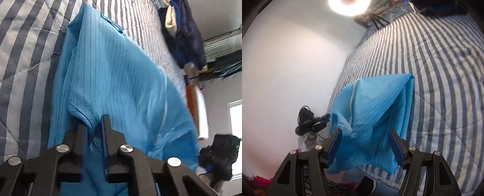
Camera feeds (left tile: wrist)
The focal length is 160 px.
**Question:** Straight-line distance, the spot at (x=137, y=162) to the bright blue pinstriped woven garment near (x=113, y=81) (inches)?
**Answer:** 4.2

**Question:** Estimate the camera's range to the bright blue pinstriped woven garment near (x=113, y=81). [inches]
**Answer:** 6.8

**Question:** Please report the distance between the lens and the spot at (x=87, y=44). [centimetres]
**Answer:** 15.6

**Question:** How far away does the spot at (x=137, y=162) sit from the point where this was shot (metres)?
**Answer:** 0.080

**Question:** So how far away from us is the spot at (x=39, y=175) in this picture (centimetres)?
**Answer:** 6.1

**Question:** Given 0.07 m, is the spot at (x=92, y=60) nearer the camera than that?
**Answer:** no

